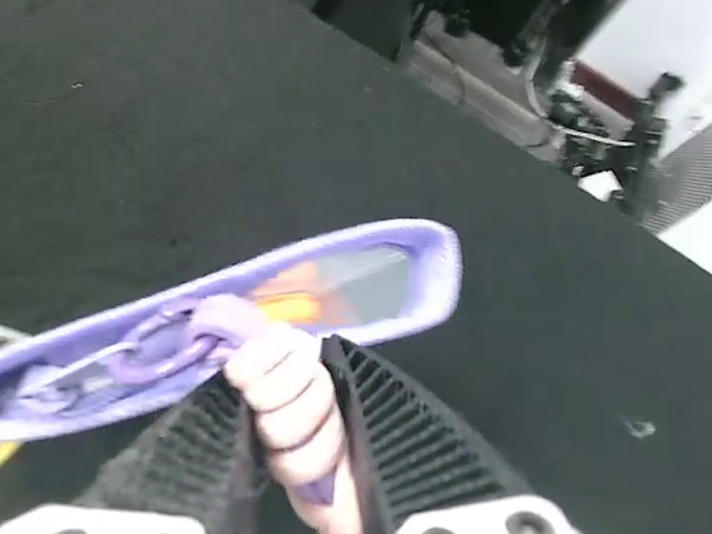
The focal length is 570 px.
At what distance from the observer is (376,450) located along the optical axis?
9.4cm

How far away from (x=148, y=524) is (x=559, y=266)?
39.5 centimetres

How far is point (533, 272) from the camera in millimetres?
418

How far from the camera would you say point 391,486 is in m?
0.088

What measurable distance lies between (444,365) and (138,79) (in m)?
0.280

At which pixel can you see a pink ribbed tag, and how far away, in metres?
[275, 389], 0.108 metres

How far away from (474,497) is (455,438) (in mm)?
10

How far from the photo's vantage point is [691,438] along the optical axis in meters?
0.401

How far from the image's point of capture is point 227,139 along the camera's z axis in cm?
38.5

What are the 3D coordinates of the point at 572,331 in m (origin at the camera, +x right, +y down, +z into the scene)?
(0.153, 0.046, 0.407)

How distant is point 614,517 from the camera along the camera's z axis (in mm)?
361

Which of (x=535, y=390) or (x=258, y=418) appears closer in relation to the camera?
(x=258, y=418)

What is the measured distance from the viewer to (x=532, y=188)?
1.475 ft

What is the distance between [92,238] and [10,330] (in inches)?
2.60

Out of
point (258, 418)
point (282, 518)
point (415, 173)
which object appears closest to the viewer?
point (258, 418)

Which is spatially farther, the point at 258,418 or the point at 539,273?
the point at 539,273

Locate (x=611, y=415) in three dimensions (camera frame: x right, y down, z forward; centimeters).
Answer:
(17.1, 10.0, 38.9)

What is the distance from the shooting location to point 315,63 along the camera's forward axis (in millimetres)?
433
